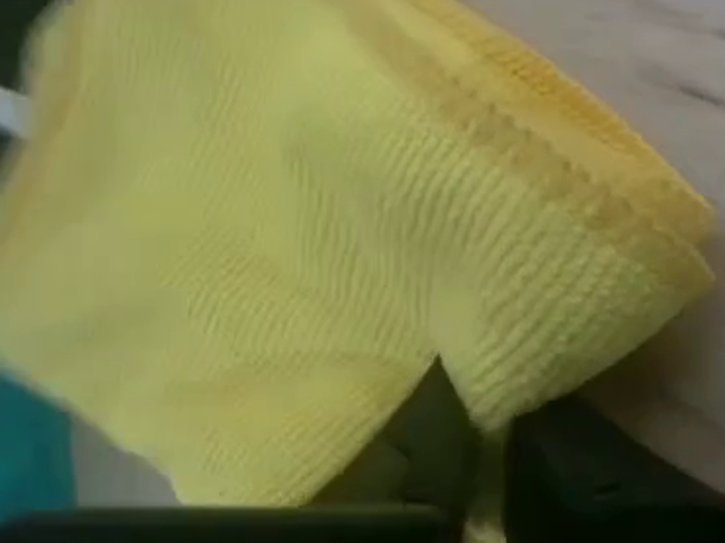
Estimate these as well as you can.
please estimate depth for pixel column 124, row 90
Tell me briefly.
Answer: Roughly 0.151 m from the viewpoint.
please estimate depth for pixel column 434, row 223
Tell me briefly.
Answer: Roughly 0.096 m from the viewpoint.
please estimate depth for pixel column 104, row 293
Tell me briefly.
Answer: Roughly 0.151 m from the viewpoint.
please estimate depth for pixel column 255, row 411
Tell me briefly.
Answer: Roughly 0.123 m from the viewpoint.
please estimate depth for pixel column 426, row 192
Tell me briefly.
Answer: Roughly 0.096 m from the viewpoint.
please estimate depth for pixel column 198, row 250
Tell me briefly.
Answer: Roughly 0.138 m from the viewpoint.
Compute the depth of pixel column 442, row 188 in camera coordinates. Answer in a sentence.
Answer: The depth is 0.094 m.
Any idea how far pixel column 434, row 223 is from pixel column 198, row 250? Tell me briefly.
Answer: 0.062 m or so.
